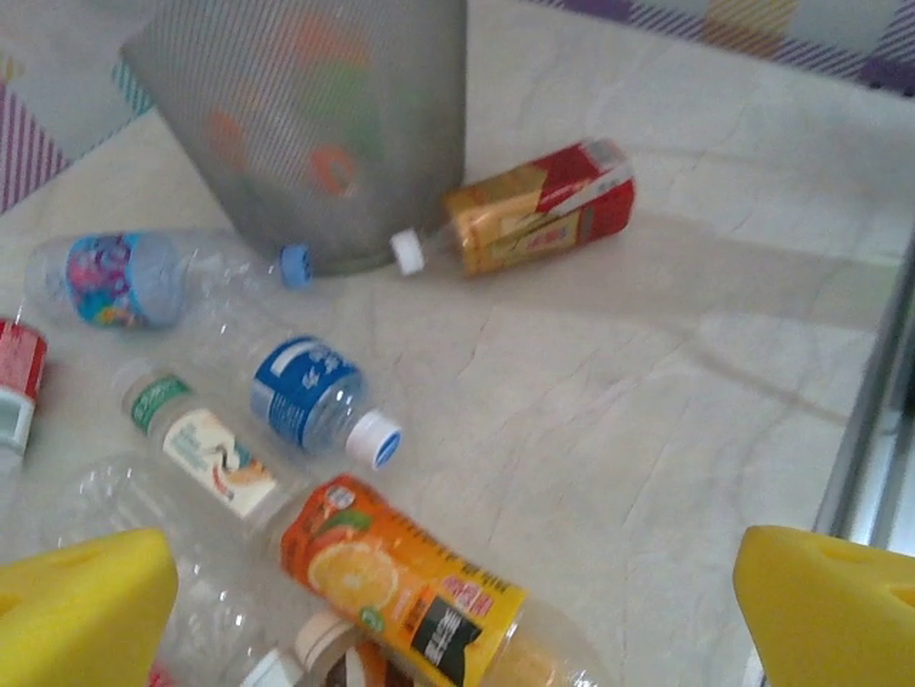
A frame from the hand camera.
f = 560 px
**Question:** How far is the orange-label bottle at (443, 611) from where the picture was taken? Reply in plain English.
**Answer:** The orange-label bottle at (443, 611) is at a depth of 263mm.

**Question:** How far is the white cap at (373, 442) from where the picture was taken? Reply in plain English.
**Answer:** The white cap at (373, 442) is at a depth of 328mm.

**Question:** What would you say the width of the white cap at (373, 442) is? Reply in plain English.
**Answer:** The white cap at (373, 442) has a width of 29mm.

